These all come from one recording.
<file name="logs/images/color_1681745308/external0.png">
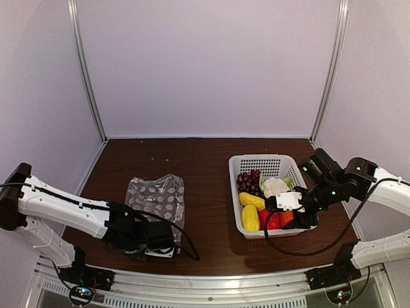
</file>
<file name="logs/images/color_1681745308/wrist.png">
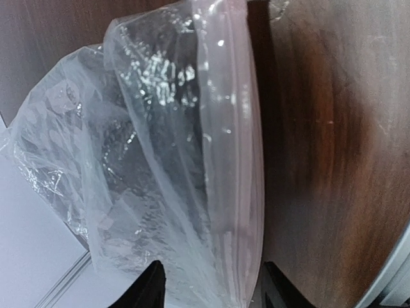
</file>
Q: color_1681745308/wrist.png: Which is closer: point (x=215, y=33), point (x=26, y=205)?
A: point (x=215, y=33)
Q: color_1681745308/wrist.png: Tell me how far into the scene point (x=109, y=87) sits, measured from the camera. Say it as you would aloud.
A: four inches
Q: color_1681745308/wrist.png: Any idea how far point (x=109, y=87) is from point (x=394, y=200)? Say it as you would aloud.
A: six inches
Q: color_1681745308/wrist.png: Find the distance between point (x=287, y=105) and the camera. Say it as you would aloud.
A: three inches
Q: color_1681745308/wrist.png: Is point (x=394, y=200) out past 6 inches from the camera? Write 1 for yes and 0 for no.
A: 0
